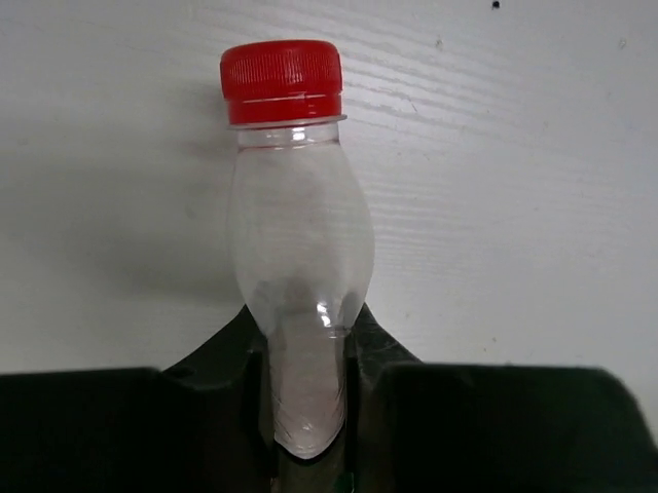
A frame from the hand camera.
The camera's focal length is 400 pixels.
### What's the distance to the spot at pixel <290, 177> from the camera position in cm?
Around 10.1cm.

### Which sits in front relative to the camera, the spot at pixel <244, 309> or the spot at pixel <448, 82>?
Looks like the spot at pixel <244, 309>.

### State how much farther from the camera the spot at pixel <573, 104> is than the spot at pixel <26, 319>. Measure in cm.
I'd say 2.5cm.

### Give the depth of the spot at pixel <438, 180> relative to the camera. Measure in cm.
That's 16.6cm.

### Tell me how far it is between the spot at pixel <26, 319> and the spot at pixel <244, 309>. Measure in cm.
Straight line: 9.1cm.

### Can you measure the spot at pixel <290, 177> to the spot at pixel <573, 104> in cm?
Somewhere around 14.1cm.

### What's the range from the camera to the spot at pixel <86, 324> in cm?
It's 15.1cm away.

